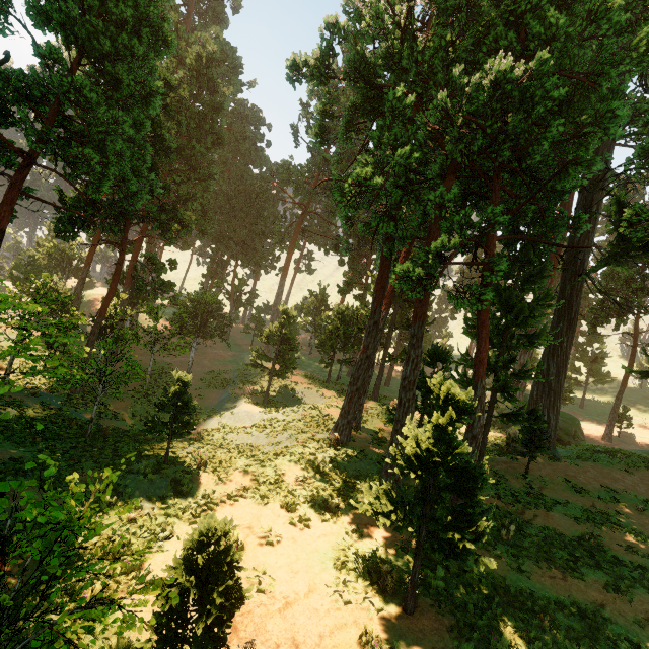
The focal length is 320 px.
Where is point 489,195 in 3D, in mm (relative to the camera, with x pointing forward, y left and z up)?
(12984, -6594, 5173)

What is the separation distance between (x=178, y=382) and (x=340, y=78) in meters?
15.5

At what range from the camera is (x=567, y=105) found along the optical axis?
1189 centimetres

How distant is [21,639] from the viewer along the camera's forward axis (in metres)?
6.58

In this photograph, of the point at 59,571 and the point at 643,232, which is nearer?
the point at 59,571

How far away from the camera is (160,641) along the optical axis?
611cm

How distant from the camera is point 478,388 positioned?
480 inches

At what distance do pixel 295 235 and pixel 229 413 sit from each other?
88.9 ft

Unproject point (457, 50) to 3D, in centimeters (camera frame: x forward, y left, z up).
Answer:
(1344, -552, 1136)

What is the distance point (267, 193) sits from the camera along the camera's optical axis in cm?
4853

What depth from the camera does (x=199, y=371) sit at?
115 ft

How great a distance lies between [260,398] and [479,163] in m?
24.0

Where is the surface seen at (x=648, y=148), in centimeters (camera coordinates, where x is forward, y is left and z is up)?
(1781, -1778, 966)

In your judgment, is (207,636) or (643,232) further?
(643,232)

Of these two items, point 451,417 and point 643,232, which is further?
point 643,232

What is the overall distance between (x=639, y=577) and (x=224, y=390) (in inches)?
1135

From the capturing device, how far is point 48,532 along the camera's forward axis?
5.46 m

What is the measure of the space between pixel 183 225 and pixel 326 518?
21.9 meters

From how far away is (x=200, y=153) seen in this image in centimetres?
2944

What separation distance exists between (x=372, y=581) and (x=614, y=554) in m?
10.5

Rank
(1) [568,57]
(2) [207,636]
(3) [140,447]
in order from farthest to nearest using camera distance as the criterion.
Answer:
(3) [140,447] → (1) [568,57] → (2) [207,636]

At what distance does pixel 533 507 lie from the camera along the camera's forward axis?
15125mm

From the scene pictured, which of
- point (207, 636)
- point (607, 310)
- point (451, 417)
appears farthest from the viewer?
point (607, 310)
